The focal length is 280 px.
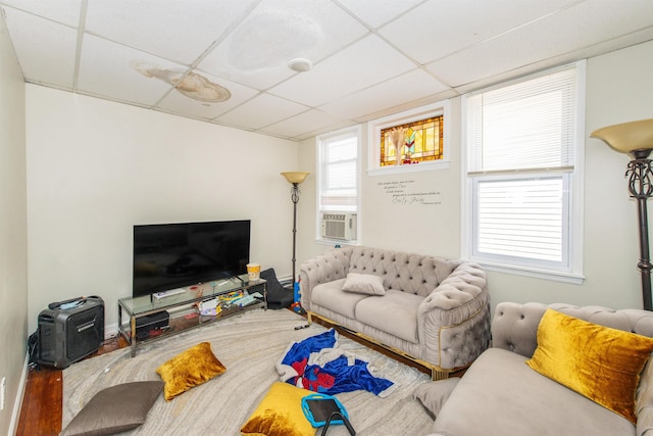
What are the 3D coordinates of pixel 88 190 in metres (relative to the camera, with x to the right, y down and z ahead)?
(-2.43, -0.28, 2.86)

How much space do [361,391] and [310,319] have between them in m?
1.26

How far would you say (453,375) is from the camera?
7.71 ft

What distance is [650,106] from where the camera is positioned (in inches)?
79.0

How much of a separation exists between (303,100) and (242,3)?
1450 millimetres

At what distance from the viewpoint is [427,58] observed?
7.07 feet

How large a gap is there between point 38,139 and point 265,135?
253 cm

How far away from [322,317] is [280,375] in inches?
34.8

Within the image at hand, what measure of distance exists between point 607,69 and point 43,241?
5.03 m

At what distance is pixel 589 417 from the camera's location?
49.6 inches

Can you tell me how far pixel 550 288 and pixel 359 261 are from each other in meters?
1.92

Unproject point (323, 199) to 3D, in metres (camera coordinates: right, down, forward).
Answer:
(-0.04, -0.29, 4.45)

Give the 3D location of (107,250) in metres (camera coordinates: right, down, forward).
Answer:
(-2.35, 0.35, 3.01)

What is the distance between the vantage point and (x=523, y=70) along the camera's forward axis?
2.39 m

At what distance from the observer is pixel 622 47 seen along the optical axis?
2061mm

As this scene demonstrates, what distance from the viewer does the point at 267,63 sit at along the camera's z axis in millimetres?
2197

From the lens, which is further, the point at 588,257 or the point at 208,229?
the point at 208,229

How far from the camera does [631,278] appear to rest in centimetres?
211

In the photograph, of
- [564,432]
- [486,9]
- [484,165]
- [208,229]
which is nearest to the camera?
[564,432]

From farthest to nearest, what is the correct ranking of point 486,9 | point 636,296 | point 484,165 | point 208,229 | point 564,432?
1. point 208,229
2. point 484,165
3. point 636,296
4. point 486,9
5. point 564,432

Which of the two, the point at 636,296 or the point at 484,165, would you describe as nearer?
the point at 636,296

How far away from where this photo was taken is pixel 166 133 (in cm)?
337
